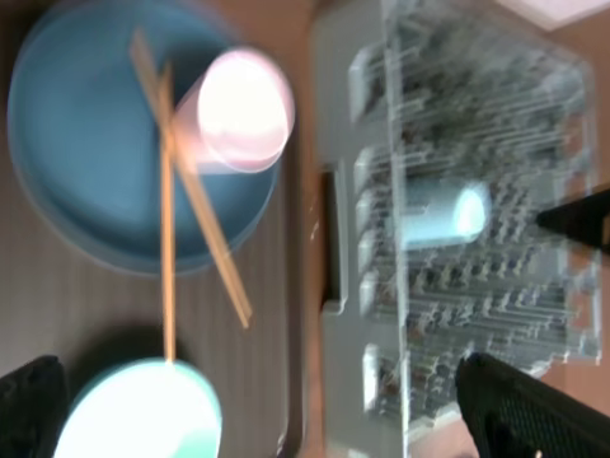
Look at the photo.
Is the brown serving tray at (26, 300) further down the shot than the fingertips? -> No.
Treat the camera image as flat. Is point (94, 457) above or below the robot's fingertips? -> Below.
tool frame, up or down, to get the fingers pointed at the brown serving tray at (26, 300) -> Down.
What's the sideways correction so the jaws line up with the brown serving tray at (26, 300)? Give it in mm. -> Left by 165 mm.
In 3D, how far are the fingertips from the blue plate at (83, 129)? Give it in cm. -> 27.6 cm.
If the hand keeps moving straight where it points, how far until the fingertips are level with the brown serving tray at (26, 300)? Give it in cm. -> 16.7 cm.
